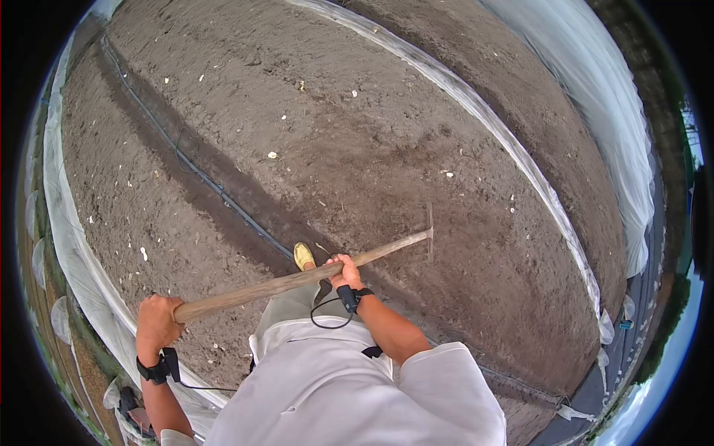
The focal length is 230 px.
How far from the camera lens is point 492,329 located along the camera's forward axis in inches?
55.67

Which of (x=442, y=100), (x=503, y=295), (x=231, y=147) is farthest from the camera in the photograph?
(x=503, y=295)

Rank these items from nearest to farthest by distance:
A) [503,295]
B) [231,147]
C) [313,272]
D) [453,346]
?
[453,346] → [313,272] → [231,147] → [503,295]

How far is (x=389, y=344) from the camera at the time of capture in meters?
0.450

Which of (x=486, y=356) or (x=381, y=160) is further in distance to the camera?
(x=486, y=356)

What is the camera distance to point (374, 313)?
1.656ft

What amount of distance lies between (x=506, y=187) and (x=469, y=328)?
104.6 centimetres

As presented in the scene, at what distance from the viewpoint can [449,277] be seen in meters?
1.309

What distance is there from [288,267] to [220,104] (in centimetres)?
107.0

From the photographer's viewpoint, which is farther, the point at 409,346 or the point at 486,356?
the point at 486,356

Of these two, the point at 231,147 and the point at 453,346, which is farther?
the point at 231,147

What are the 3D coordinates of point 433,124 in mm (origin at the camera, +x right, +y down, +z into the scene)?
(440, -597, 1248)

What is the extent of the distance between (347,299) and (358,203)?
72.8 cm

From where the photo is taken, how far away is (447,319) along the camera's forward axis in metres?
1.362

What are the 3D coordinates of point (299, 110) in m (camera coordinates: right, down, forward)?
(-0.336, -0.615, 1.110)

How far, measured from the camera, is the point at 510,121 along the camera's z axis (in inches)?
57.13

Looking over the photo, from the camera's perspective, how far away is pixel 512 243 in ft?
4.593

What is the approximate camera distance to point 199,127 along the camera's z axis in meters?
1.008

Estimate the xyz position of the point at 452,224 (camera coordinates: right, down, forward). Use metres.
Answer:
(0.552, 0.007, 1.299)

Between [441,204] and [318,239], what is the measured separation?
0.733 m

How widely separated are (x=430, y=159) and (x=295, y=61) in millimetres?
1019

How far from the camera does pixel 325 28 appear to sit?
1.085m

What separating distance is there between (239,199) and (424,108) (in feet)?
4.104
